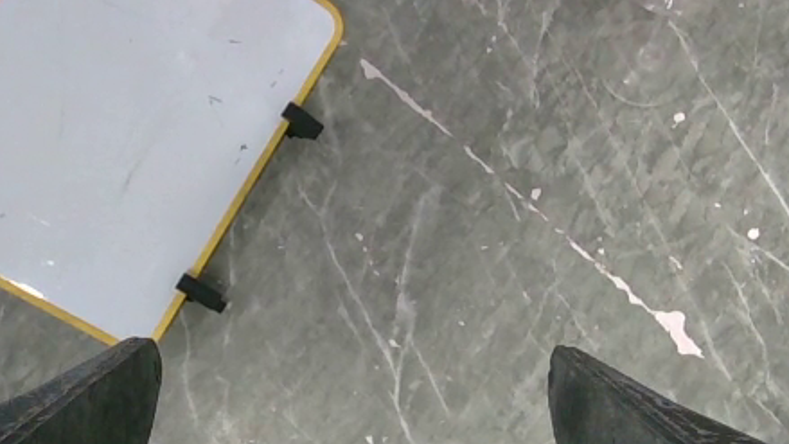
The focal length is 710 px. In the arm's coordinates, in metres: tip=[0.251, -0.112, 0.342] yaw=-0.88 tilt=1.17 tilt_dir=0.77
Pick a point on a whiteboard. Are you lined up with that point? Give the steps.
Whiteboard: pixel (78, 157)
Spot straight below the gripper: (467, 442)
Offset right in the picture ~ -0.248 m
Offset up in the picture ~ 0.186 m
Picture right, in the arm's axes = (cos(yaw), sin(yaw)) = (cos(-0.88), sin(-0.88)) = (0.637, -0.771)
Picture up, in the arm's axes = (-sin(yaw), cos(yaw)) = (0.771, 0.637)
Move = offset right * picture right + offset up * picture up = -0.248 * (0.637, -0.771) + 0.186 * (0.771, 0.637) = (-0.015, 0.310) m
Target = tip + move = (0.251, -0.112) + (-0.015, 0.310) = (0.236, 0.198) m
Length of the move = sqrt((-0.015)**2 + 0.310**2) = 0.310 m
Lined up (within 0.02 m)? 0.310 >= 0.02, so no
